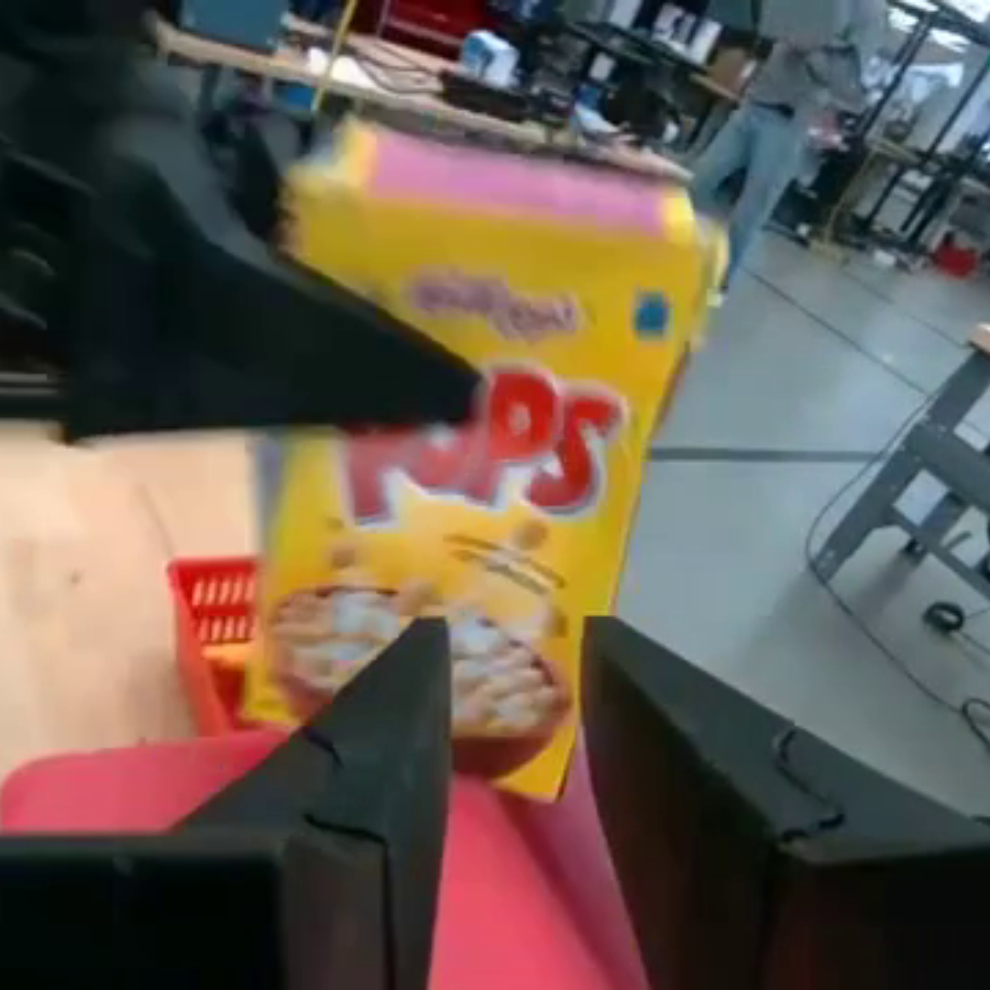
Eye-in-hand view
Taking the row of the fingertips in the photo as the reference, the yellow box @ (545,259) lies above it.
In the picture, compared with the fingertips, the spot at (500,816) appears lower.
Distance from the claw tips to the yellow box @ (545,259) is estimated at 3 inches.
